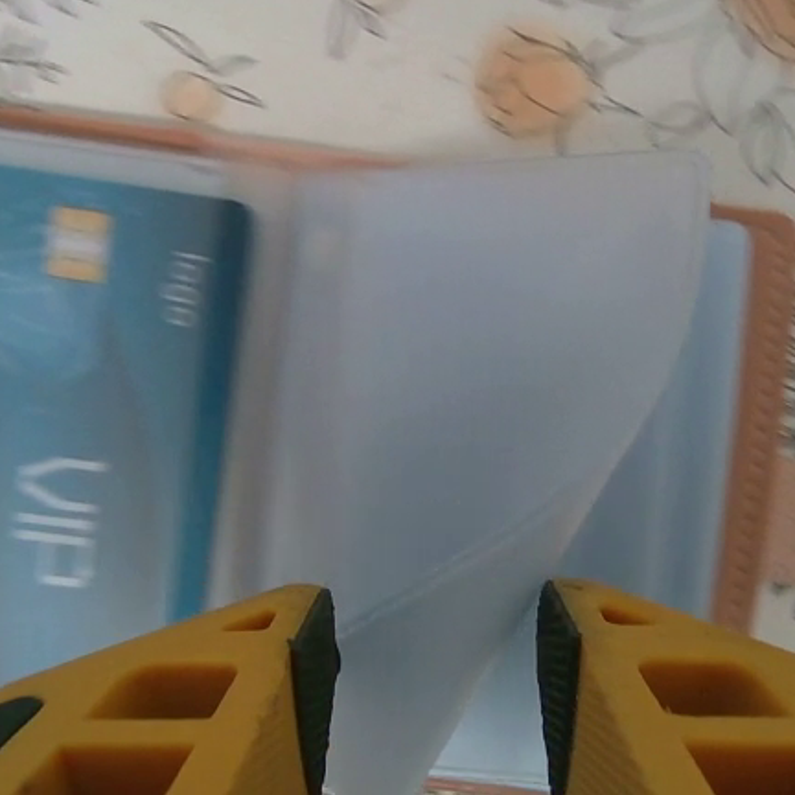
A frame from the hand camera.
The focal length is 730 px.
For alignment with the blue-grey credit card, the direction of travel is left.
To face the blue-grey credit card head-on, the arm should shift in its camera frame up.
